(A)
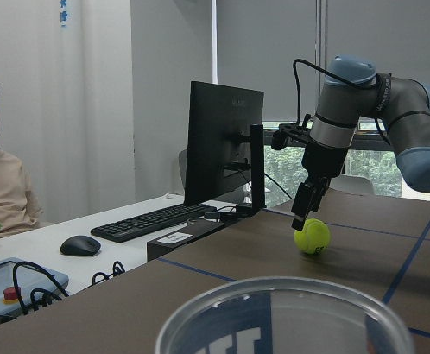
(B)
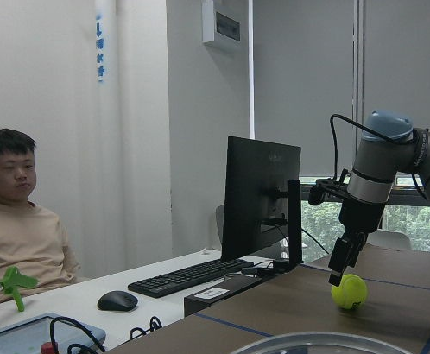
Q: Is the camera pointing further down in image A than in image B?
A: Yes
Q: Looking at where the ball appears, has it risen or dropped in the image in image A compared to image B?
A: Risen
